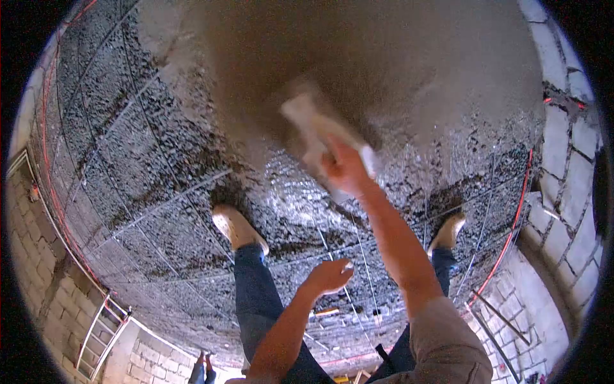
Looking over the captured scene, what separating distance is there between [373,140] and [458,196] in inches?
21.00

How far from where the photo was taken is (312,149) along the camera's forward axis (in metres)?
0.405

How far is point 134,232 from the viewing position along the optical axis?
0.726 metres

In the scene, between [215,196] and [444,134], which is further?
[215,196]

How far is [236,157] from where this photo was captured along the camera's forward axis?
1.635ft

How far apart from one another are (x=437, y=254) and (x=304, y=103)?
32.72 inches

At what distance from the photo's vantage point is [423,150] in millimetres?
478

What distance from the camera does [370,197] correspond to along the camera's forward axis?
367 mm

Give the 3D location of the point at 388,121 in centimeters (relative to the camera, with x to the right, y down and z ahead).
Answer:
(19.6, -18.2, 42.9)

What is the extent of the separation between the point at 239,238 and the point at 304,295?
0.364m

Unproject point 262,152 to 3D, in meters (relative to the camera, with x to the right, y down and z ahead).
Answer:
(-0.111, -0.107, 0.467)

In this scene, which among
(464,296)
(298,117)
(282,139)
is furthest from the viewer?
(464,296)

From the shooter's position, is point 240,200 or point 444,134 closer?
point 444,134

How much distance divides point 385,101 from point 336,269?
16.16 inches

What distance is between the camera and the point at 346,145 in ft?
1.239

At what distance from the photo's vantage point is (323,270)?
0.423 m

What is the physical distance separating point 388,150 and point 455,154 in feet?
0.947

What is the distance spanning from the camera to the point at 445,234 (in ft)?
2.256

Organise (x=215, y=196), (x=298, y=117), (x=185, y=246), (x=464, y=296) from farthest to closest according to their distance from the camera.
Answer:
(x=464, y=296)
(x=185, y=246)
(x=215, y=196)
(x=298, y=117)

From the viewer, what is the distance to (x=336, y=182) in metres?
0.400

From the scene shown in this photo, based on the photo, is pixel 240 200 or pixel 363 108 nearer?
pixel 363 108

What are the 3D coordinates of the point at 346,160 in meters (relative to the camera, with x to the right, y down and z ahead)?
(0.073, -0.070, 0.368)

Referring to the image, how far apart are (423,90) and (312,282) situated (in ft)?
1.771
